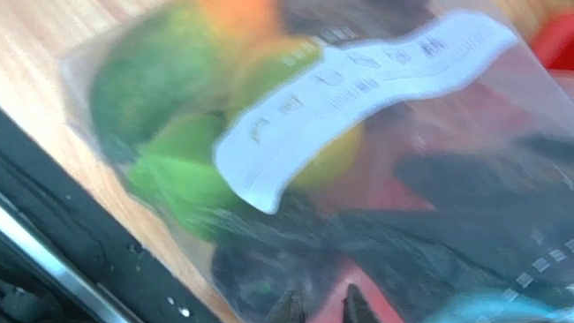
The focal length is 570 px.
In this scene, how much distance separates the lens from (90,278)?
35.4 centimetres

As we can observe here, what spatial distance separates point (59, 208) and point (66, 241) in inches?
0.80

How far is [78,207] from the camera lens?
0.346 m

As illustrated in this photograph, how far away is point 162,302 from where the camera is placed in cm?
36.8

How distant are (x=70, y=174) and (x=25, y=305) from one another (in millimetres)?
78

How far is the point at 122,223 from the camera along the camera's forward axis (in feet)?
1.124

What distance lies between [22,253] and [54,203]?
0.112ft

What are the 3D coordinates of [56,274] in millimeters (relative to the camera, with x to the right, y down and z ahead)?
(-132, 66, 335)

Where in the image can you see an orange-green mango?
[192,33]

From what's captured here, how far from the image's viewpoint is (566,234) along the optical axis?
6.86 inches

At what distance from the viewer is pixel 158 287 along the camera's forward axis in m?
0.367

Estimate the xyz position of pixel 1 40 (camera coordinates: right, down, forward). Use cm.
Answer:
(-15.0, -6.3, 32.0)

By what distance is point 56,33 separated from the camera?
326 mm

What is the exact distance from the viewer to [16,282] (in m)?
0.324

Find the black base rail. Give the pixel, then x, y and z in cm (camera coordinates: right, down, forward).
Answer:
(64,210), at (-13.1, 3.0, 34.5)
